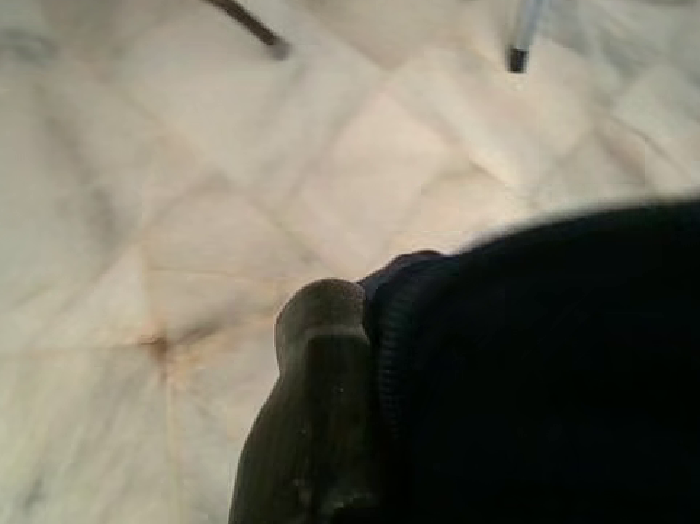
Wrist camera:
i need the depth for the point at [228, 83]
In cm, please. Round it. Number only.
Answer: 84
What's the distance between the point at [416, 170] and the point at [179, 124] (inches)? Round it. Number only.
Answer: 13
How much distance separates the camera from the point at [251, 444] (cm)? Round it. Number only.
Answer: 7
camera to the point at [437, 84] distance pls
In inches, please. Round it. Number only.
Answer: 34
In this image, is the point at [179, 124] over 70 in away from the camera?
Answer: no
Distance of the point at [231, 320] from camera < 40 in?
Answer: yes
